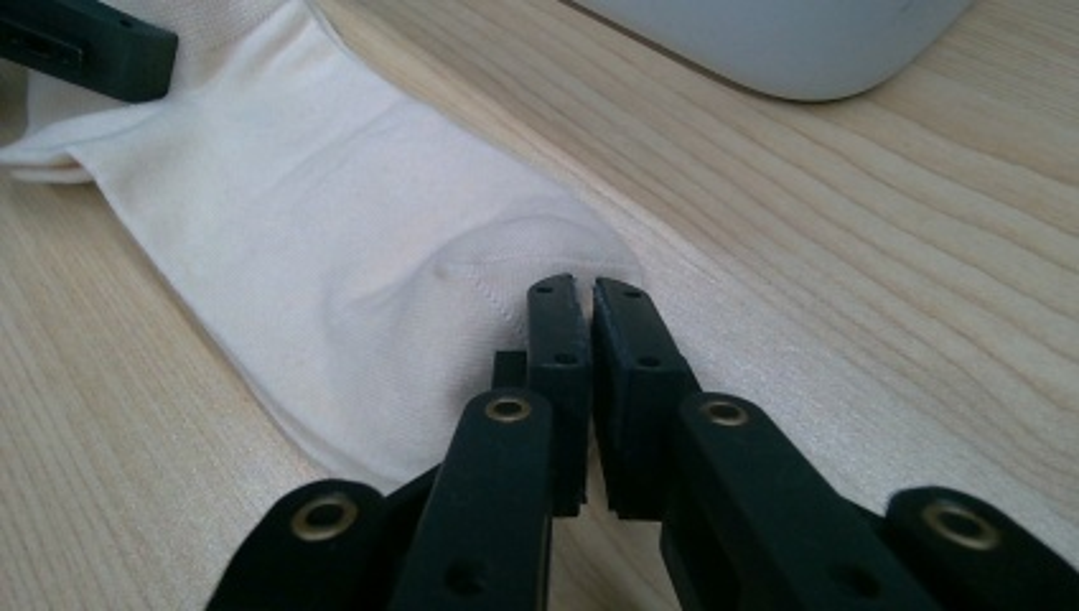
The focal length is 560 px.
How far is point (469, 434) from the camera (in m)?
0.065
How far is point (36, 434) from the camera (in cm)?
12.0
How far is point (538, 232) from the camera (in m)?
0.104
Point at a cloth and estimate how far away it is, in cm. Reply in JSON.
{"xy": [349, 235], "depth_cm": 11.4}
